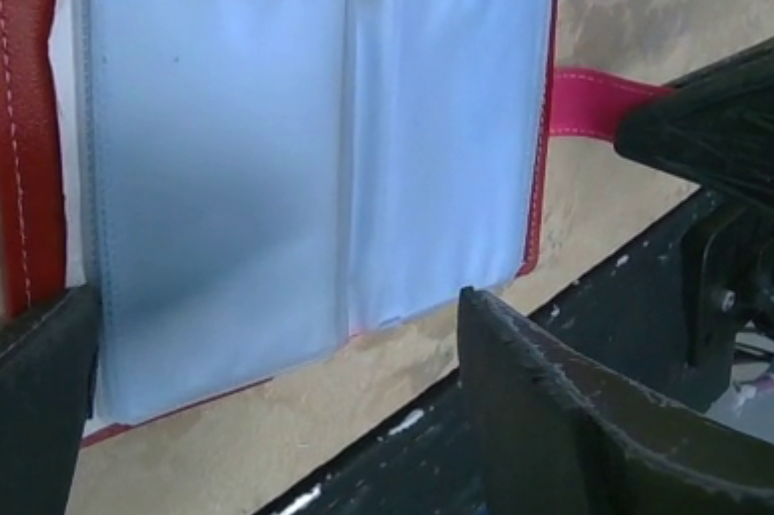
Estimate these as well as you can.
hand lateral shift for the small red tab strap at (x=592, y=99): right by 3.5 inches
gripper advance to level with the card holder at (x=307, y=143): 1.4 inches
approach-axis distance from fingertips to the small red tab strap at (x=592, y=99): 3.5 inches
